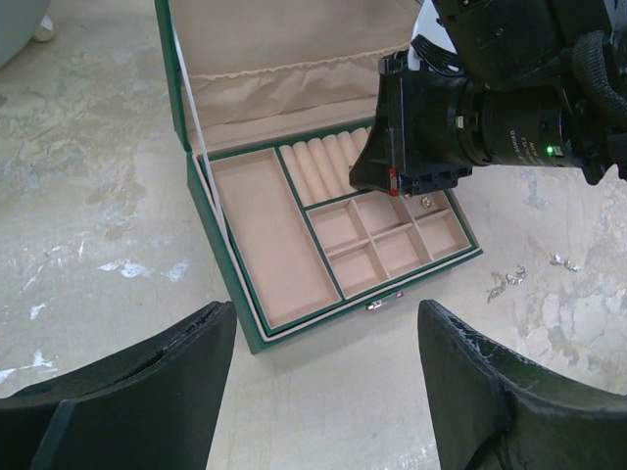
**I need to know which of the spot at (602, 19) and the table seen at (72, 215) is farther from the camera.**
The table seen at (72, 215).

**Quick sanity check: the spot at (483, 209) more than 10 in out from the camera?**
Yes.

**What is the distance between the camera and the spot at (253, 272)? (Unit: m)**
0.350 m.

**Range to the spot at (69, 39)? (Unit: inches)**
16.9 in.

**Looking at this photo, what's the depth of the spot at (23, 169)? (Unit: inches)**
14.8 in.

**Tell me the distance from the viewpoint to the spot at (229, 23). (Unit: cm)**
29.7 cm.

